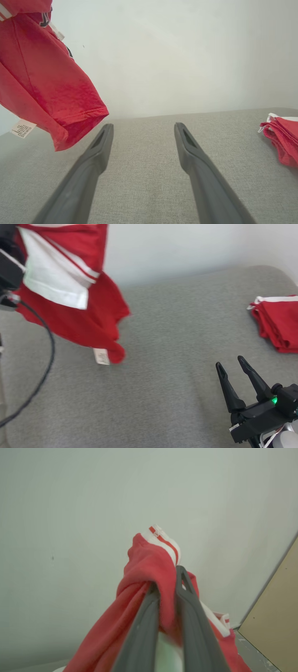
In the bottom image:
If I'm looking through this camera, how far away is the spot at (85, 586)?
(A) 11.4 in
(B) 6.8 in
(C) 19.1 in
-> (C) 19.1 in
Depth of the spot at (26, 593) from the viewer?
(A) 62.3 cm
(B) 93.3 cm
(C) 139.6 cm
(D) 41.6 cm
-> (D) 41.6 cm
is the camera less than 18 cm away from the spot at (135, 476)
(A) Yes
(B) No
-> (B) No
